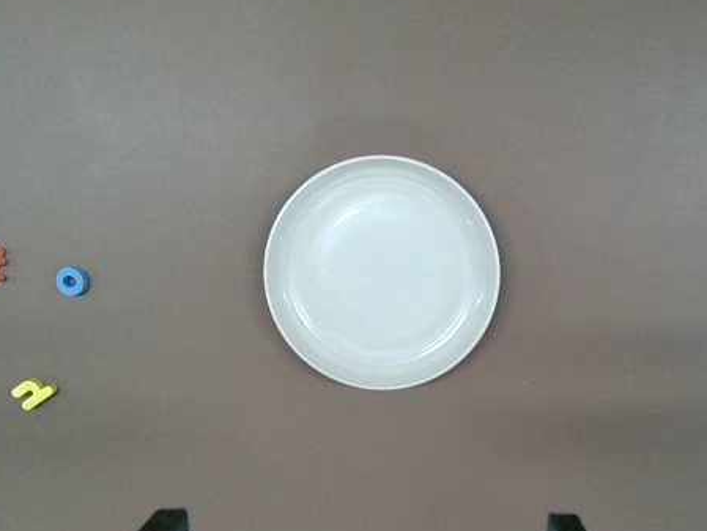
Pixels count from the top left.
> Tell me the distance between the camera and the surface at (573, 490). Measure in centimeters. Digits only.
53.6
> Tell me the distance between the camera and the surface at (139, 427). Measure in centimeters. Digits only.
57.5
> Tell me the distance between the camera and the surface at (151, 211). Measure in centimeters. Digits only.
55.3
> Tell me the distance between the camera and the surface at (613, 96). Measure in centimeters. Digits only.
50.2
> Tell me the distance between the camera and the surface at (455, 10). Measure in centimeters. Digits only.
51.0
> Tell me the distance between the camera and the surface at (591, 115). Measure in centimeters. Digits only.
50.6
